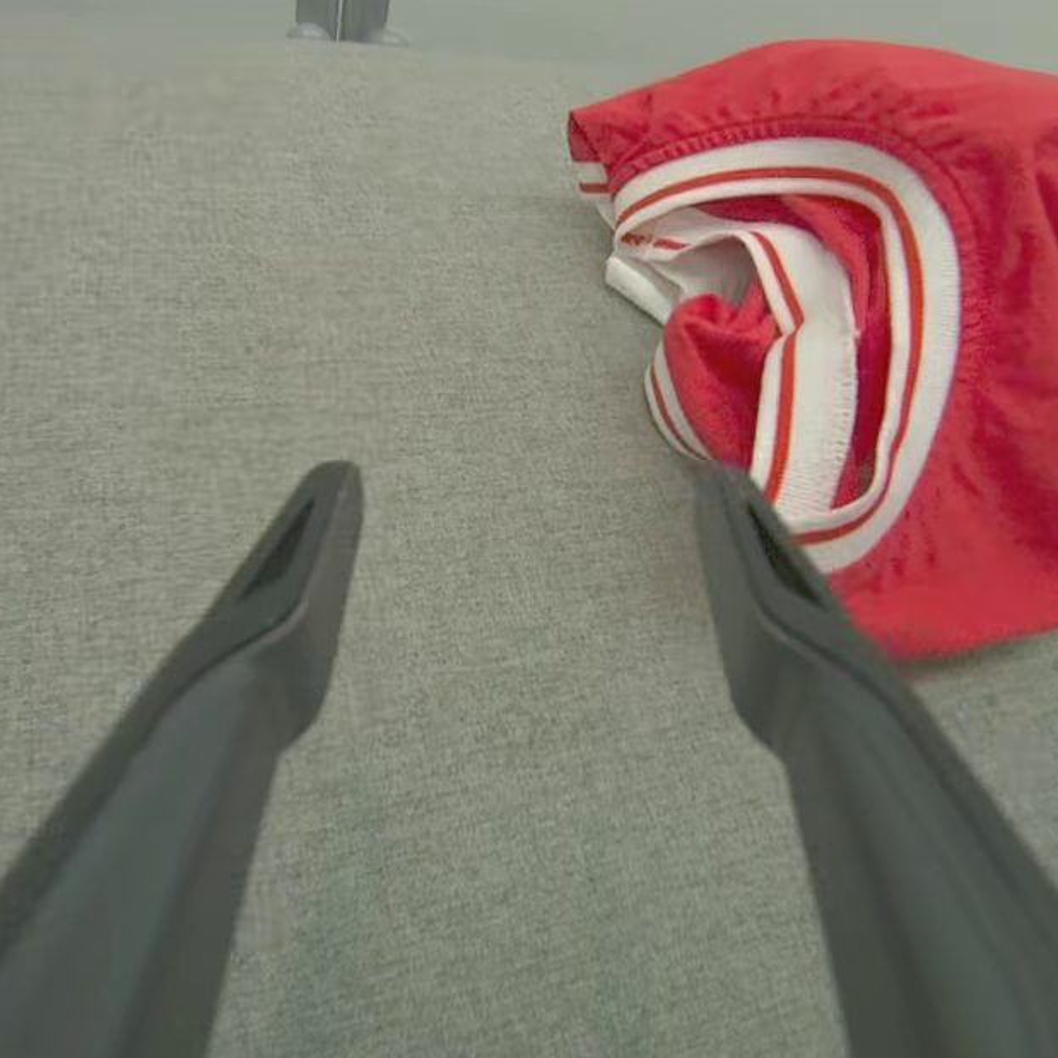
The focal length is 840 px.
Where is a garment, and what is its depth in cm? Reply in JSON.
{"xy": [894, 211], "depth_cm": 21.7}
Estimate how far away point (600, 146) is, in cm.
28.1
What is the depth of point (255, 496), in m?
0.205
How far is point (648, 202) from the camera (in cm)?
26.6
